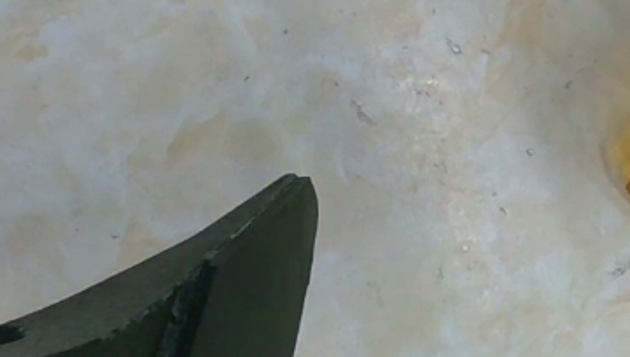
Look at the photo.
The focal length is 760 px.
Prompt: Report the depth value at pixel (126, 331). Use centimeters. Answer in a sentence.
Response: The distance between the lens and pixel (126, 331) is 8.2 cm.

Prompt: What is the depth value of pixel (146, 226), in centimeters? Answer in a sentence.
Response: In camera coordinates, pixel (146, 226) has a depth of 23.0 cm.

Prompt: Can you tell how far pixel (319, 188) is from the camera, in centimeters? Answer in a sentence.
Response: Along the camera's viewing axis, pixel (319, 188) is 24.1 cm out.

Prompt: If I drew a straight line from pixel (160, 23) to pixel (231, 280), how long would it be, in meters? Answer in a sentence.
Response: Pixel (160, 23) and pixel (231, 280) are 0.136 m apart.

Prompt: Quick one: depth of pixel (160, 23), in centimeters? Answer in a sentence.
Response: From the lens, pixel (160, 23) is about 22.5 cm away.

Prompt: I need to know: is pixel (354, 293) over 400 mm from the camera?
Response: no

